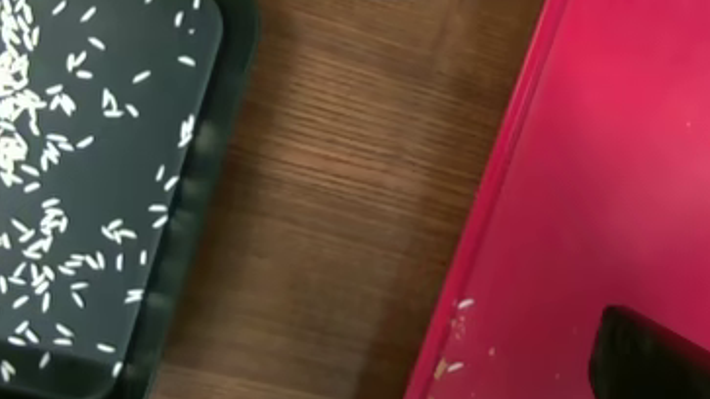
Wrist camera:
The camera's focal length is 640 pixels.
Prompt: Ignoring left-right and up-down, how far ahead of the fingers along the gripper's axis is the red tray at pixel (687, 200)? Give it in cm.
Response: 15 cm

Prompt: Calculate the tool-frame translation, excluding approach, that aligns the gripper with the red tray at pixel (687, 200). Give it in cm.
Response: 17 cm right, then 8 cm down

